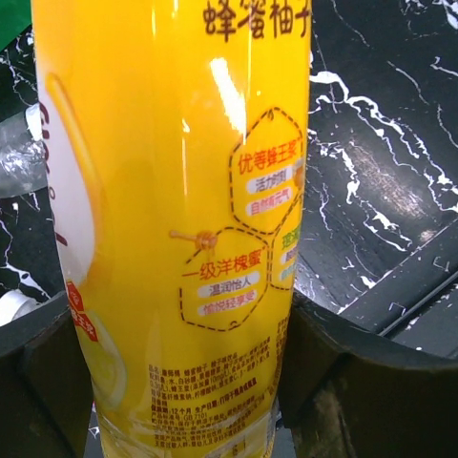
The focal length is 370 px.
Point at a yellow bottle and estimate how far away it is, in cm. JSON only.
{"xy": [180, 191], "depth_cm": 6.3}
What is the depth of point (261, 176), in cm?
6.7
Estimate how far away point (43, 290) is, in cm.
33.9
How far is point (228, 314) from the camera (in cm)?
7.6
